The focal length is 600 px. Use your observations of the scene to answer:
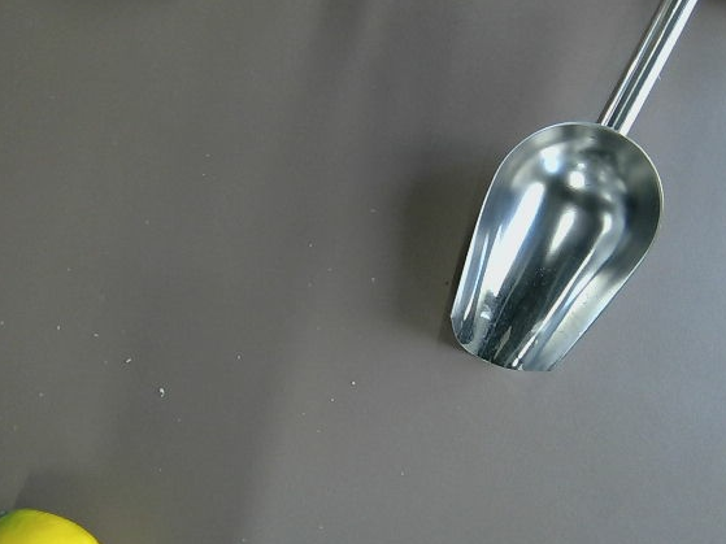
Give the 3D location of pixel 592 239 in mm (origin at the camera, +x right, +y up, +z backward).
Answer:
(133, 19, -345)

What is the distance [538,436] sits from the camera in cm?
36.3

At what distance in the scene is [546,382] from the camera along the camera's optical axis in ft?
1.199

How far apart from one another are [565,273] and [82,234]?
0.286 meters

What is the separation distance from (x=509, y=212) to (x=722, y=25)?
0.199 meters

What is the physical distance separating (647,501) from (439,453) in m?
0.131

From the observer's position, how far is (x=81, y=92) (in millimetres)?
366

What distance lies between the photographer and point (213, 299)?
0.361m

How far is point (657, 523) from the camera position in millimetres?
362

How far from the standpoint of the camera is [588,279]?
13.48 inches

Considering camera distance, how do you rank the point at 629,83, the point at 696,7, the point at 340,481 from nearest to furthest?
the point at 629,83 → the point at 340,481 → the point at 696,7

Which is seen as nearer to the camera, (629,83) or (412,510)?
(629,83)

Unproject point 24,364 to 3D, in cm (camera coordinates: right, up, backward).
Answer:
(-19.9, -5.4, -35.4)

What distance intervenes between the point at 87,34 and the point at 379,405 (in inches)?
11.32

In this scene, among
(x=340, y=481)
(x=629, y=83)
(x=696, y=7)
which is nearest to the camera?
(x=629, y=83)

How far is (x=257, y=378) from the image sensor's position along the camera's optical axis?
1.178 feet

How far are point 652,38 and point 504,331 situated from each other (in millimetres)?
181

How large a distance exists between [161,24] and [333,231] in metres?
0.166

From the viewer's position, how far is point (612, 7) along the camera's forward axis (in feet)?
1.256

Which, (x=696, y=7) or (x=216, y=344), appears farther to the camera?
(x=696, y=7)

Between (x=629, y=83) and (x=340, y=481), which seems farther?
(x=340, y=481)

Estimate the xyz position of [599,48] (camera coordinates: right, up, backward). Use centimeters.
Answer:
(15.0, 14.2, -38.1)

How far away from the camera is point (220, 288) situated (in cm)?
36.2
